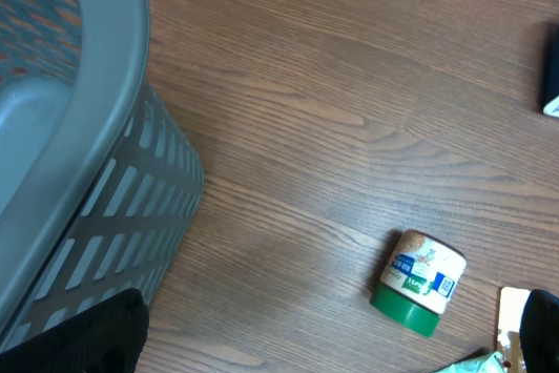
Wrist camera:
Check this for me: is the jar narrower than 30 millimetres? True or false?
False.

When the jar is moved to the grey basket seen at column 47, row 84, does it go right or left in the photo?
Left.

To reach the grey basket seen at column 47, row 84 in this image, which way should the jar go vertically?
Up.

